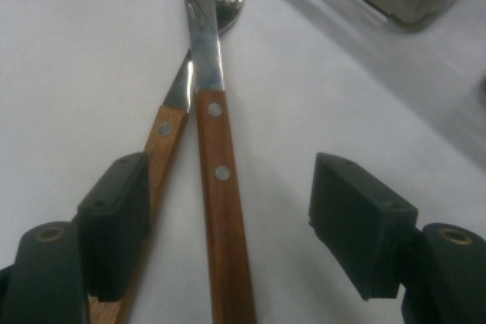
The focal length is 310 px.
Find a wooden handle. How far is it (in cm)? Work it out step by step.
Location: (233, 307)
Endpoints: (206, 209), (241, 206)
Apparent size = √((241 - 206)² + (209 - 206)²) = 35 px
Physical size ≈ 1.3 cm
Distance from the camera = focal length · physical size / apparent size = 310 · 1.3 / 35 = 11.5 cm
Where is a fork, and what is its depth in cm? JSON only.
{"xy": [172, 127], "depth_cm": 13.2}
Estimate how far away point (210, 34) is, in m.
0.146
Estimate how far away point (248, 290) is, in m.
0.115
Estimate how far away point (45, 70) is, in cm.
16.5
